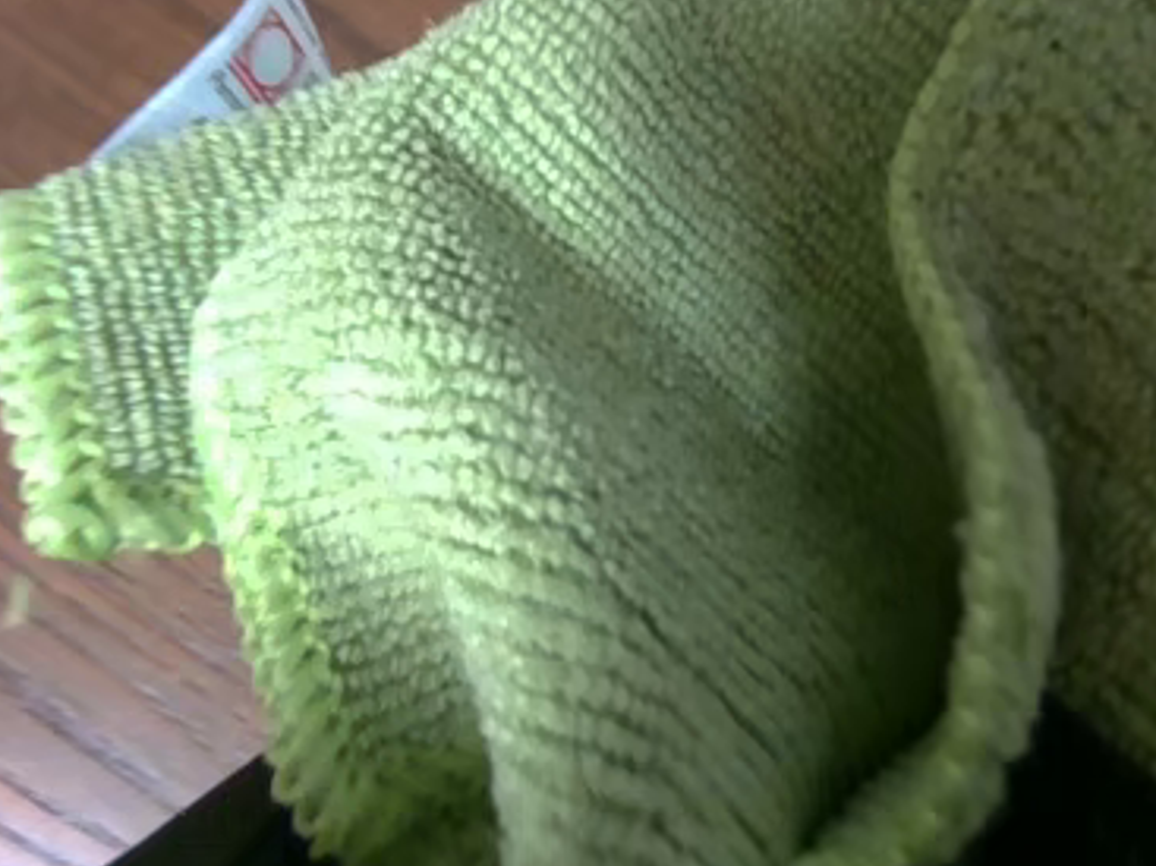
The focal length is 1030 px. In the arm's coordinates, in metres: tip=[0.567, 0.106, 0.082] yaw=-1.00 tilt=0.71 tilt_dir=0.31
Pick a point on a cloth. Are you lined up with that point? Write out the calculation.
Cloth: pixel (968, 297)
Where the gripper would land if lowered vertically: (680, 735)
Error right in the picture ~ 0.016 m
Error up in the picture ~ 0.035 m
Picture right, in the arm's axes = (cos(yaw), sin(yaw)) = (cos(-1.00), sin(-1.00)) = (0.540, -0.841)
Picture up, in the arm's axes = (-sin(yaw), cos(yaw)) = (0.841, 0.540)
Move = error right * picture right + error up * picture up = 0.016 * (0.540, -0.841) + 0.035 * (0.841, 0.540) = (0.038, 0.005) m
Goal = tip + move = (0.567, 0.106) + (0.038, 0.005) = (0.605, 0.111) m
Distance to move = sqrt(0.038**2 + 0.005**2) = 0.038 m
Lined up (within 0.02 m)? 0.038 >= 0.02, so no
